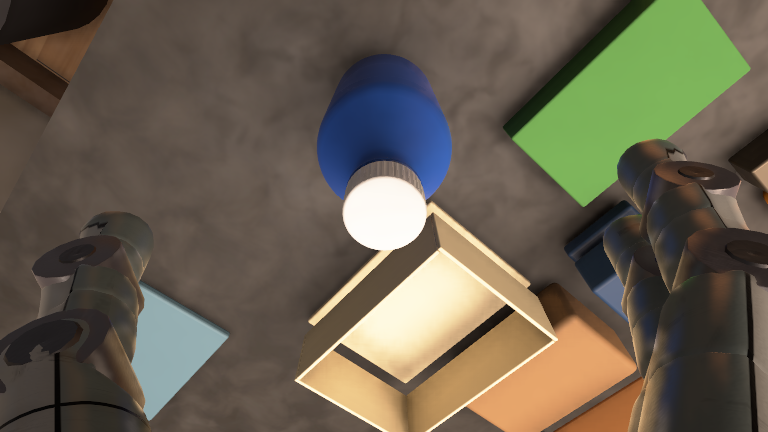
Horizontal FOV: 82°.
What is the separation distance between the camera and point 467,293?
0.384 meters

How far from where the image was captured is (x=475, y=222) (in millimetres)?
361

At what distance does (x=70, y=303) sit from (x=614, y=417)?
0.410m

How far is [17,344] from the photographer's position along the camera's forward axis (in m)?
0.075

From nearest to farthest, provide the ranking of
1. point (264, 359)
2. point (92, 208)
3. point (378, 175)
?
point (378, 175) < point (92, 208) < point (264, 359)

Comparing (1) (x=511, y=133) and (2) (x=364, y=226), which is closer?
(2) (x=364, y=226)

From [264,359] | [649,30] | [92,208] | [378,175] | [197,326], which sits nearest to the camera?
[378,175]

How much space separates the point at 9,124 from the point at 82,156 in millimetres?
991

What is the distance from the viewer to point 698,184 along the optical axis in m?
0.091

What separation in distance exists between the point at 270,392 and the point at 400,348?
0.487ft

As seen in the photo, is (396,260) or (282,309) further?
(282,309)

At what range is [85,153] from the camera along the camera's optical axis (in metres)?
0.334

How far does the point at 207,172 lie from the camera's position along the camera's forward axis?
13.42 inches

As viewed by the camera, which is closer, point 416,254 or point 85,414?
point 85,414

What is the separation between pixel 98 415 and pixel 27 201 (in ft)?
1.243

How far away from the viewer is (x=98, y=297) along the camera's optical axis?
90mm

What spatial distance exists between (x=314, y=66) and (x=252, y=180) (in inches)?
3.96

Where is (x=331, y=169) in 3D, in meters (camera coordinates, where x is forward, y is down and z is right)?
(0.213, -0.022, -0.025)

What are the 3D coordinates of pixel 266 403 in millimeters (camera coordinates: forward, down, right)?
(461, 195, -122)

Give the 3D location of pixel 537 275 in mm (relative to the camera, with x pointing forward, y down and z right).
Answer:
(386, 52, 133)

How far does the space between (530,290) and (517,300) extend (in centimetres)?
8.2

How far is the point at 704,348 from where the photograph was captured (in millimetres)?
54

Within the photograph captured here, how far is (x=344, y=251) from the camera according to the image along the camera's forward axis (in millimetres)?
374
